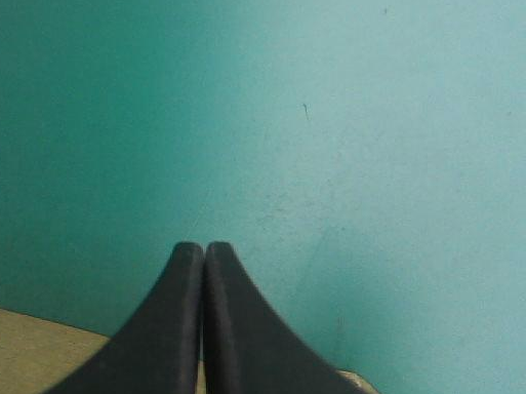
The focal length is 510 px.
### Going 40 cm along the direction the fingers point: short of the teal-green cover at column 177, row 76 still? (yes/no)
no

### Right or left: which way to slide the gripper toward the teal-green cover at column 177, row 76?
left

